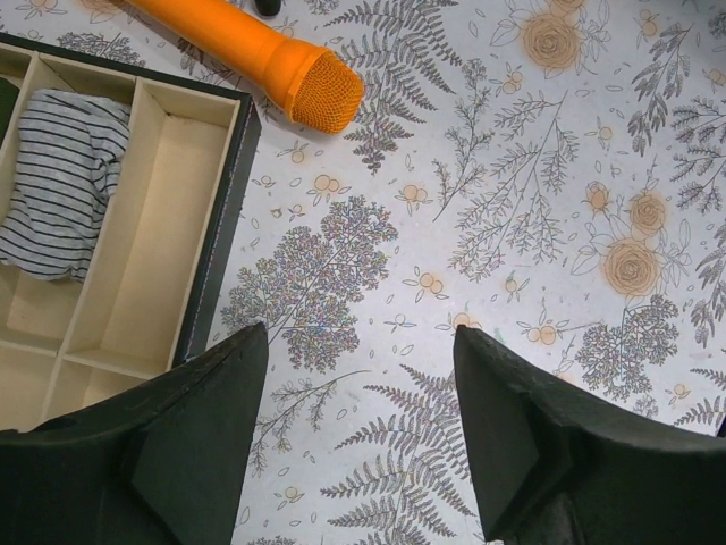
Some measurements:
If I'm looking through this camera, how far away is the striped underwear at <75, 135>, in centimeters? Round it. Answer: About 26 centimeters.
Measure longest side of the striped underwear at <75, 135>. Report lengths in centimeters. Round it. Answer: About 10 centimeters.
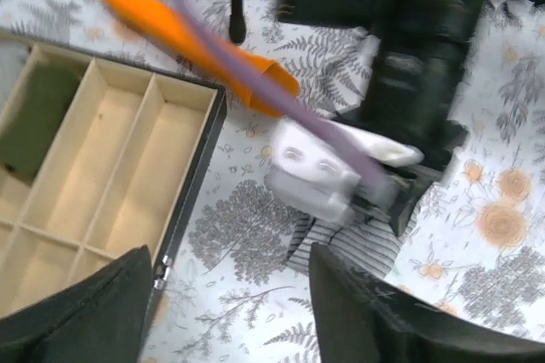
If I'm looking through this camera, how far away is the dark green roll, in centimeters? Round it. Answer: About 37 centimeters.
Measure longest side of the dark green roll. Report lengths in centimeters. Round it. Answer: About 10 centimeters.
